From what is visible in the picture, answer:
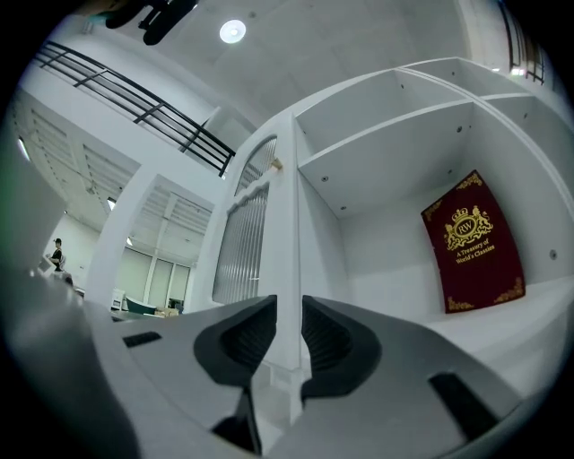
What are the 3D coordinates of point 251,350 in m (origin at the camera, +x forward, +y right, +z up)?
(0.068, -0.024, -0.078)

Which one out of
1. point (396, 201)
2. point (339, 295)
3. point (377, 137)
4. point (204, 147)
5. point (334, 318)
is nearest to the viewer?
point (334, 318)

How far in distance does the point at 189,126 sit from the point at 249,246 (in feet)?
9.388

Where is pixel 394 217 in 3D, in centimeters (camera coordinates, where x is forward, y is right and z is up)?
(32.8, 29.8, 3.3)

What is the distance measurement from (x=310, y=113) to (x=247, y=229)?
45.9 cm

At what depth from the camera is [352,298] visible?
32.4cm

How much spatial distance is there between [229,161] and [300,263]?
2.595 meters

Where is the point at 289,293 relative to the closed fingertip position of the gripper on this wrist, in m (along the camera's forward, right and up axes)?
(0.048, 0.007, -0.025)

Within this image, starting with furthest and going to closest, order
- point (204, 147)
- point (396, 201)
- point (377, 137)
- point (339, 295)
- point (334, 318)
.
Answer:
point (204, 147) → point (396, 201) → point (339, 295) → point (377, 137) → point (334, 318)

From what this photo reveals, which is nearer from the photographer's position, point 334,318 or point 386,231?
point 334,318

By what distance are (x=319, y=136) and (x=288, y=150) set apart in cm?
28.3

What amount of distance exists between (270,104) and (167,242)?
510.1cm

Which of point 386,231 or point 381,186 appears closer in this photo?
point 381,186

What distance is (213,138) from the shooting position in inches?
78.69

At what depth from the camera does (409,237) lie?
0.938 ft

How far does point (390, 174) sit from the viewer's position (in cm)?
25.5

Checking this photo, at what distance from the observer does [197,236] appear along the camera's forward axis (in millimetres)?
2858

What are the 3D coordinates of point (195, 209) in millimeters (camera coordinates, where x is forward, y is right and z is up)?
(2061, -1626, 340)

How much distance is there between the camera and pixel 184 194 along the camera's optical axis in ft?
4.609

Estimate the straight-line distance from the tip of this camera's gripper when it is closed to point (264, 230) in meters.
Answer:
0.134

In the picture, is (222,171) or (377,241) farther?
(222,171)

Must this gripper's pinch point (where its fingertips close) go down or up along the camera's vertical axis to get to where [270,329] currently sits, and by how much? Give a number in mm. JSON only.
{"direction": "down", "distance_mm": 28}

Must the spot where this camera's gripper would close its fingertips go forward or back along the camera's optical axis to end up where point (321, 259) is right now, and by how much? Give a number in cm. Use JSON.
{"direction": "forward", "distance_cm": 13.5}

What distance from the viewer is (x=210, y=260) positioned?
342mm

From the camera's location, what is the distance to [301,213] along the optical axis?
22.7cm

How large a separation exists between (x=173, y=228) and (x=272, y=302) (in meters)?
3.473

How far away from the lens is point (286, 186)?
9.42 inches
